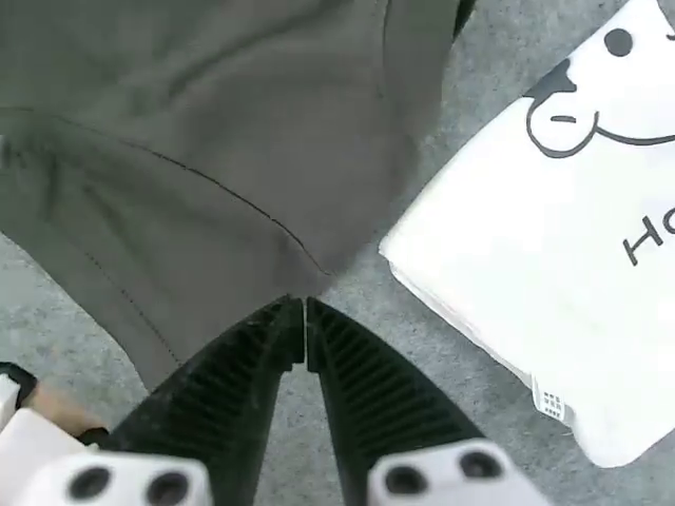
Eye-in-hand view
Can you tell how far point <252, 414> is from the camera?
I'd say 0.093 m.
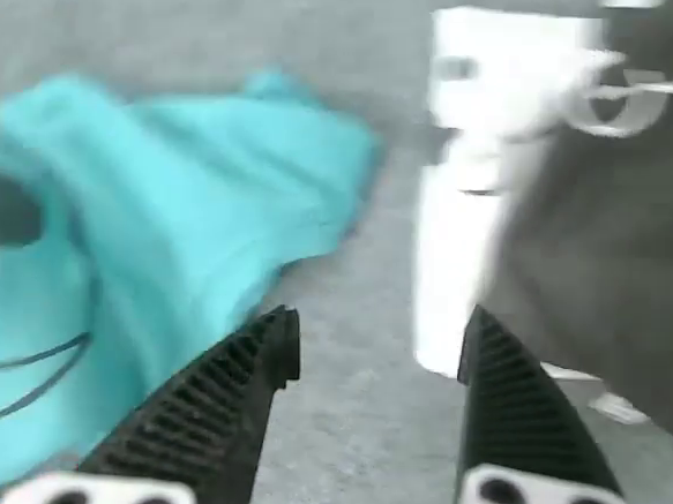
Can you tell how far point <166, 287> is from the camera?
I'd say 0.226 m.
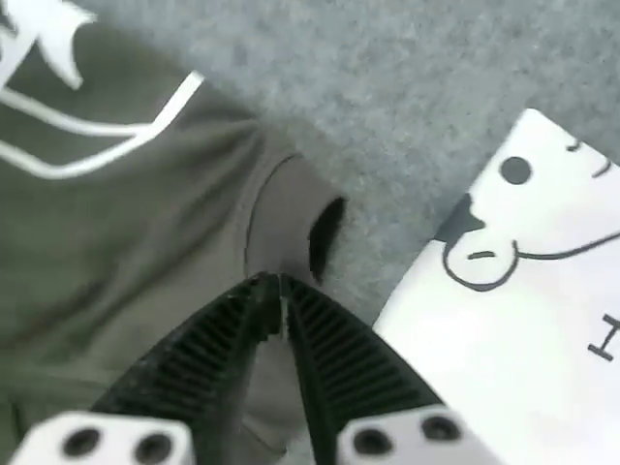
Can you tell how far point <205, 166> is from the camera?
I'd say 0.159 m.
